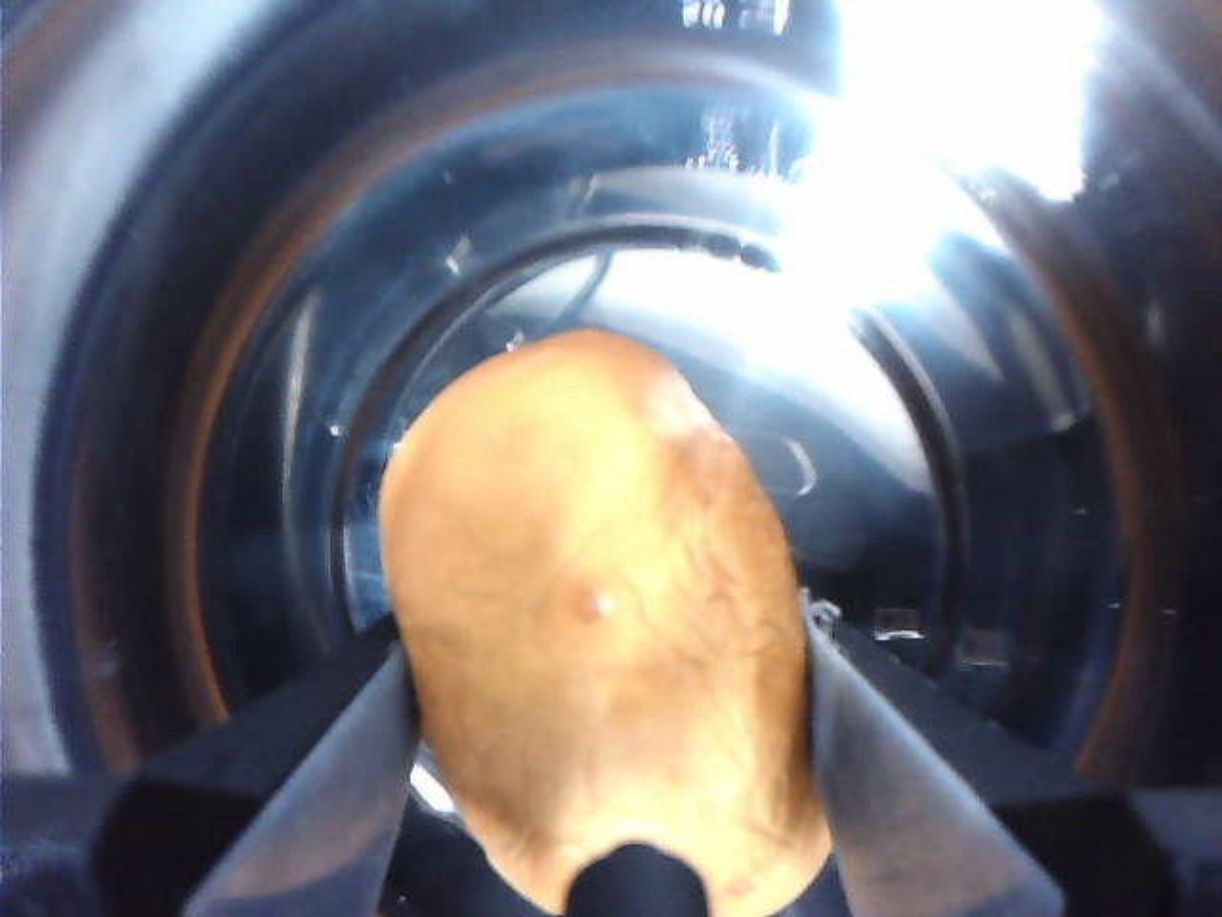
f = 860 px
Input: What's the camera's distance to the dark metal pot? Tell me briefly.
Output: About 157 millimetres.
